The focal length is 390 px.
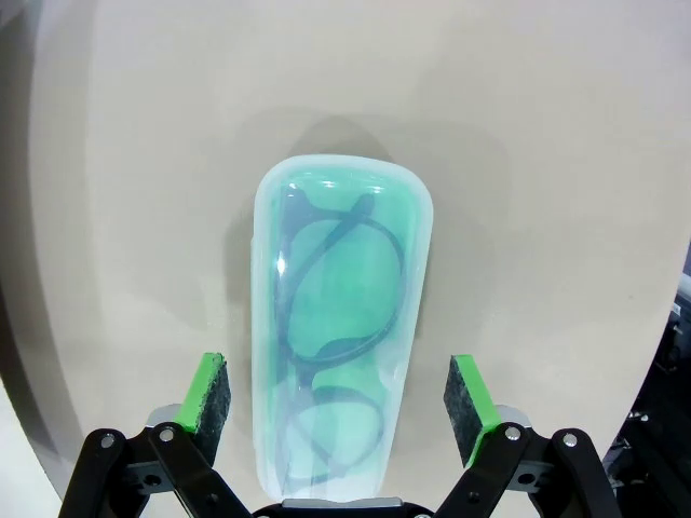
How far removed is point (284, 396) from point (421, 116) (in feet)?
0.42

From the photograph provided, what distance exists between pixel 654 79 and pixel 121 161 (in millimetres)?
252

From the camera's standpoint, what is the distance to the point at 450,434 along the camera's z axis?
178 mm

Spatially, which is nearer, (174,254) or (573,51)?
(573,51)

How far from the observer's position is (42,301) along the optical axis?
0.19 meters

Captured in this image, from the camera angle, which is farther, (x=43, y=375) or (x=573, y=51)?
(x=43, y=375)

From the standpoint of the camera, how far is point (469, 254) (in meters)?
0.15

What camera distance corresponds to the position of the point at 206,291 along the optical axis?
0.585 feet

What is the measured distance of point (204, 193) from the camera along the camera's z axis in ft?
0.54

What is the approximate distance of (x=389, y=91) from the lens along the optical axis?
14.1 cm

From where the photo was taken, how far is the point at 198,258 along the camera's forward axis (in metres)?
0.17

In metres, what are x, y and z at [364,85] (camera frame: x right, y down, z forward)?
(0.010, -0.073, 0.142)

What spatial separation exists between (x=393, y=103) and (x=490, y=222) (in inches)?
2.39

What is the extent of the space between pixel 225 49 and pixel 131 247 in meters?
0.11

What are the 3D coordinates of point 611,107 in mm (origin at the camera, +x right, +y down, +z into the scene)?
(112, -68, 125)

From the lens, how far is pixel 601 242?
0.14 m

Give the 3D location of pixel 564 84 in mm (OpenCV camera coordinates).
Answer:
(90, -75, 127)

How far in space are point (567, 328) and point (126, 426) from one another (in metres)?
0.25

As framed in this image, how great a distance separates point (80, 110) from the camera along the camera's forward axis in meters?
0.16

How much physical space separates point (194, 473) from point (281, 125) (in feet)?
0.42
